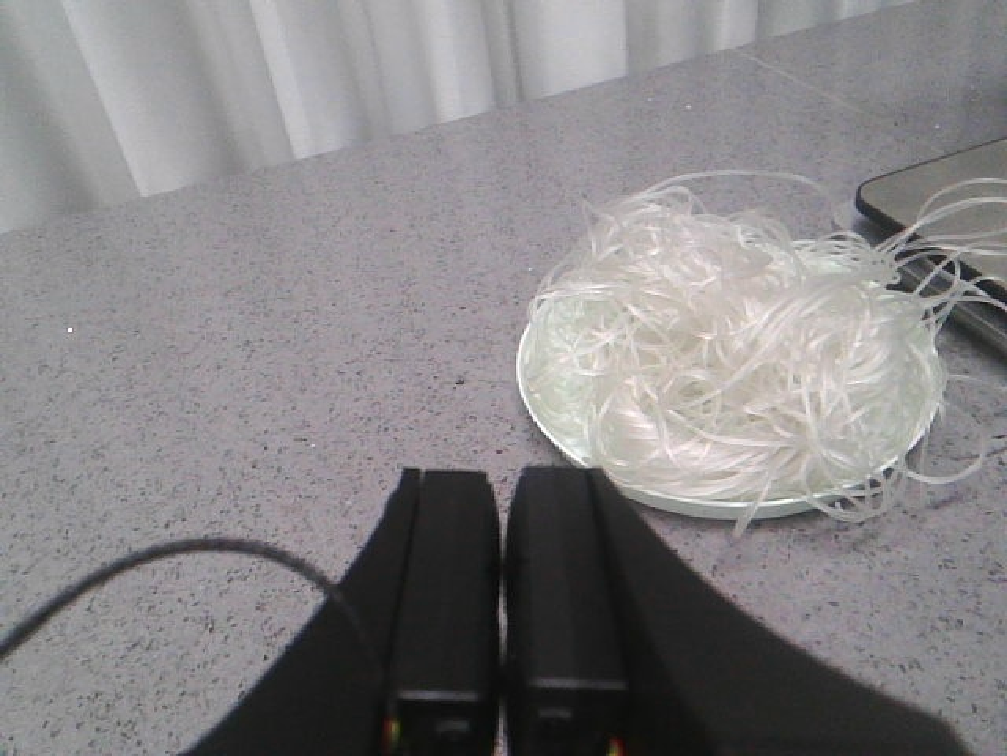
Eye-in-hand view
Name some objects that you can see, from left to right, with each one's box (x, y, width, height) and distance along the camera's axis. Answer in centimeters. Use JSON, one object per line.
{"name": "white curtain", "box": [0, 0, 906, 232], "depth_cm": 58.0}
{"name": "white rice noodles", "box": [519, 175, 488, 354], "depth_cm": 31.2}
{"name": "silver laptop", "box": [856, 139, 151, 217], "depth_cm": 40.1}

